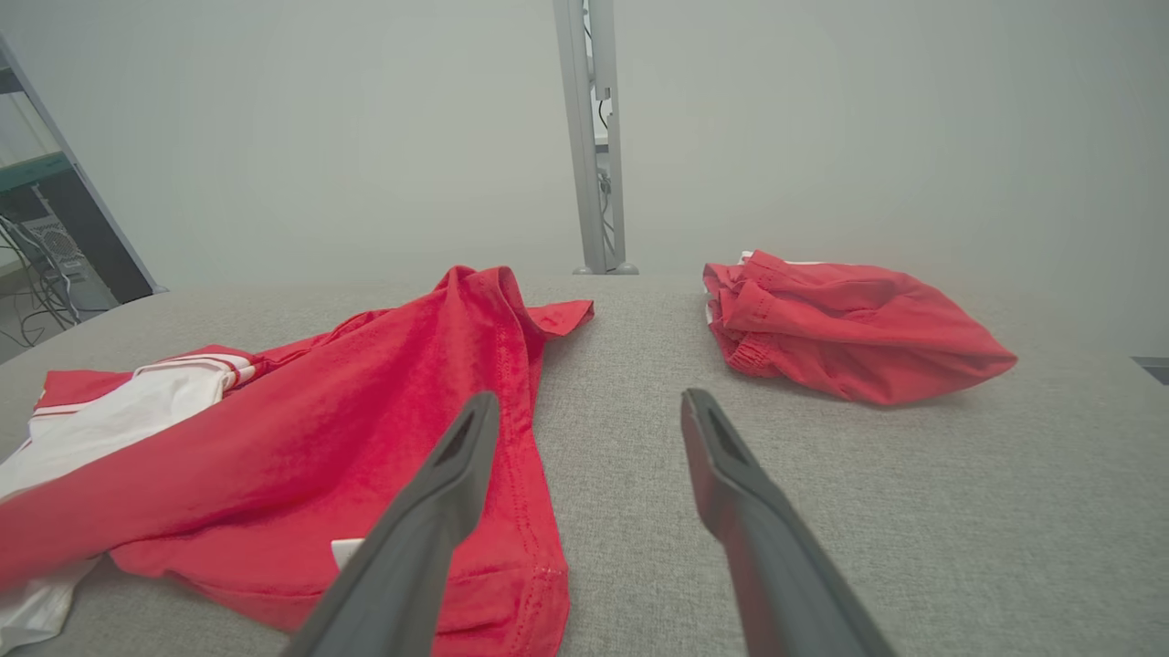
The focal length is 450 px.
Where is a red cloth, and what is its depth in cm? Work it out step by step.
Location: (842, 327)
Edge pixels: (849, 398), (866, 266)
Span in the image = sqrt((866 - 849)^2 + (398 - 266)^2) = 133 px
Real span: about 7.6 cm
Distance = focal length * real span / span in the image = 450 * 7.6 / 133 = 25.7 cm
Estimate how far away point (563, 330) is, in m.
0.317
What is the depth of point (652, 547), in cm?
19.6
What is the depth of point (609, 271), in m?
0.788
